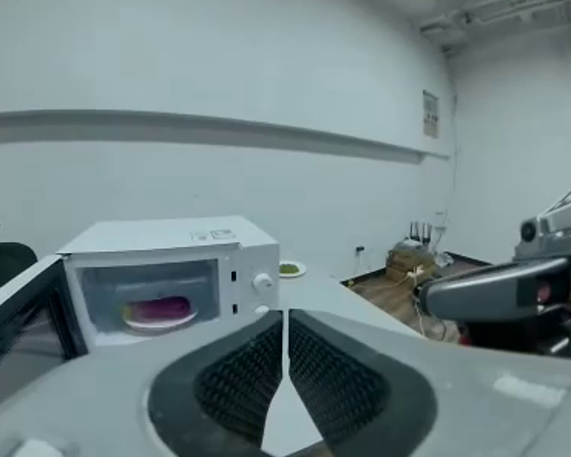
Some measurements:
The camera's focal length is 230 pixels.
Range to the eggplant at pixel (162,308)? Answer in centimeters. Along the camera's viewing axis, the eggplant at pixel (162,308) is 50.2 cm out.
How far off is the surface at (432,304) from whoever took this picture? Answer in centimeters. Seen from the camera, the surface at (432,304) lies at a depth of 14.3 cm.
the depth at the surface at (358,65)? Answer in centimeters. The surface at (358,65) sits 171.4 cm from the camera.
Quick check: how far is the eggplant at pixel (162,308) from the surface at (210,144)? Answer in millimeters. In the real scene, the eggplant at pixel (162,308) and the surface at (210,144) are separated by 1211 mm, point to point.
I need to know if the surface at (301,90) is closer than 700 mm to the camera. no
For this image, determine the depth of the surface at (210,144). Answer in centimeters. Looking through the camera, the surface at (210,144) is about 143.6 cm away.
